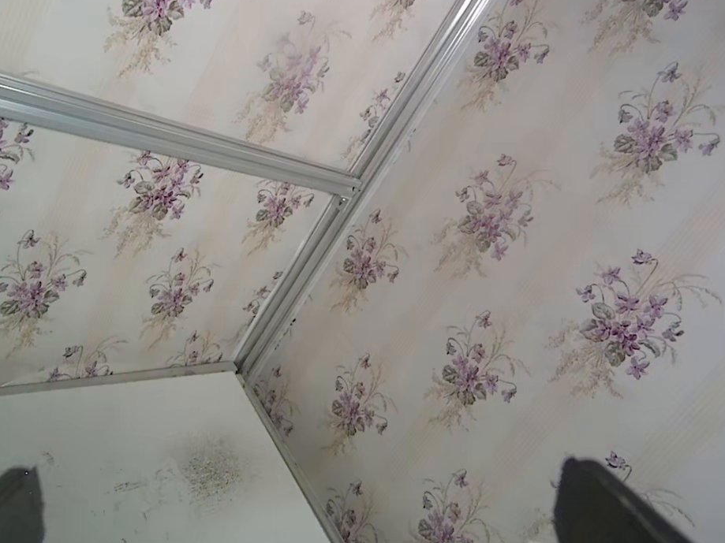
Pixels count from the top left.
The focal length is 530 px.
Prompt: What's the camera depth reading for the point at (20, 213)? Reply in plain English.
Response: Maybe 0.583 metres.

Prompt: Determine the distance from the point at (416, 87) to the point at (185, 372). Reply in plain English.
Response: approx 0.593 metres

Prompt: distance from camera to the point at (385, 25)? Reply in plain English.
Response: Looks like 0.743 metres.

Prompt: Okay, the point at (665, 510) versus the point at (427, 69): which one's closer to the camera? Reply in plain English.
Response: The closer one is the point at (665, 510).

